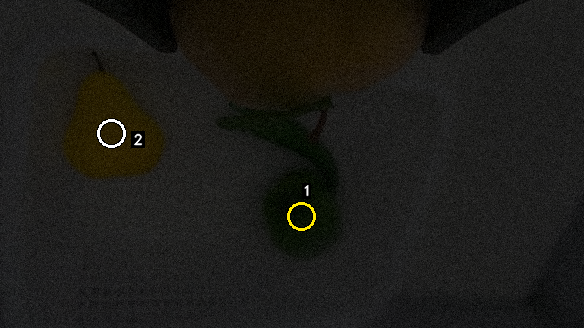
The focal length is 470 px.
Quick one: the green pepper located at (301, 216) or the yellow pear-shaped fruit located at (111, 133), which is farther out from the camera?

The green pepper

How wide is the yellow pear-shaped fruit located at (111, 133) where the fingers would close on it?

Approximately 6.8 cm

